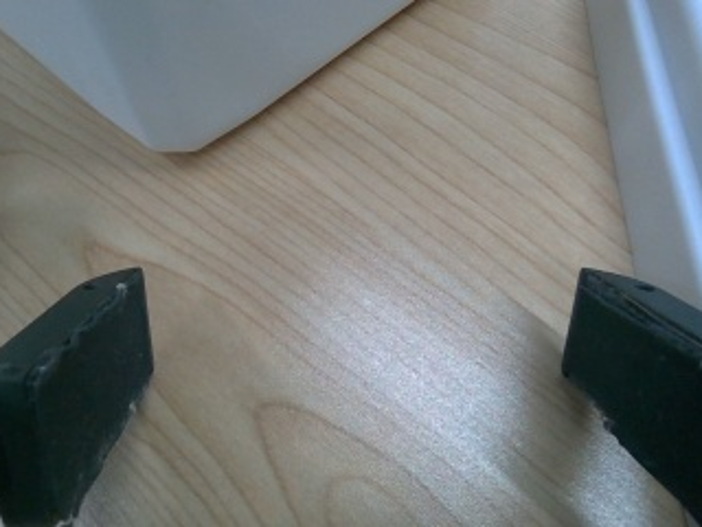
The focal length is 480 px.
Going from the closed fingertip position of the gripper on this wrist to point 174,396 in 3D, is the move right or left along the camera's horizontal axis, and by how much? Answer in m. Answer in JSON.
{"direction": "left", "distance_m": 0.036}

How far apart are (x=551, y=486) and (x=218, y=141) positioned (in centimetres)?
11.0

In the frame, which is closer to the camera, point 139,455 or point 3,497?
point 3,497

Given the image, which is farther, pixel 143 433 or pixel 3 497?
pixel 143 433

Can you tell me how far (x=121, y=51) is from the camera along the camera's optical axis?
0.087 metres

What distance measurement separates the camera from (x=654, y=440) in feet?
0.229

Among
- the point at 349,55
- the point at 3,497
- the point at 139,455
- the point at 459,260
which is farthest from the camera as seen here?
the point at 349,55

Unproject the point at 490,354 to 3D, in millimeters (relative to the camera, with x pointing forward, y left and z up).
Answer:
(104, -29, -19)

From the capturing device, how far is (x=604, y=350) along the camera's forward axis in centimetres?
7.8

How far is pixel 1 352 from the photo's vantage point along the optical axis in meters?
0.057

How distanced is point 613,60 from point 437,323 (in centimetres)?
9.4

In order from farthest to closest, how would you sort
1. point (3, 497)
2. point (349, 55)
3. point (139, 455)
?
point (349, 55), point (139, 455), point (3, 497)

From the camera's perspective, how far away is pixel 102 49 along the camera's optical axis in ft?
0.284

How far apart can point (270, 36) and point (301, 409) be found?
3.32 inches

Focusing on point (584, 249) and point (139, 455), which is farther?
point (584, 249)

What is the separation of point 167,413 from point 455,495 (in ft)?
0.190

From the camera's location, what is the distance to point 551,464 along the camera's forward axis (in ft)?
0.310

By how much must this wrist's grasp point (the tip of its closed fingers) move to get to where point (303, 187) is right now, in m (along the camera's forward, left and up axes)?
(0.008, 0.012, 0.026)

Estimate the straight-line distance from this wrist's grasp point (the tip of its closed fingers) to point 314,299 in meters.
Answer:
0.010

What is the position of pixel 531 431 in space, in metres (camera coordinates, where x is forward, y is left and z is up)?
(0.097, -0.036, -0.033)

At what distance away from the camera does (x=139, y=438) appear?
0.091 m

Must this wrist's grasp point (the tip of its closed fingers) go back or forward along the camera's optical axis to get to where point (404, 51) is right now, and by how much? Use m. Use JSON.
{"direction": "forward", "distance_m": 0.034}

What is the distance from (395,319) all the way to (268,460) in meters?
0.039

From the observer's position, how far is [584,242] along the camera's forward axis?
11.9 cm

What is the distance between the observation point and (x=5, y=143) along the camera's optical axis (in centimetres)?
12.3

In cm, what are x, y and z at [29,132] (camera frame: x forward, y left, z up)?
(12.5, 8.9, 3.6)

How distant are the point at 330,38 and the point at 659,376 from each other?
108 millimetres
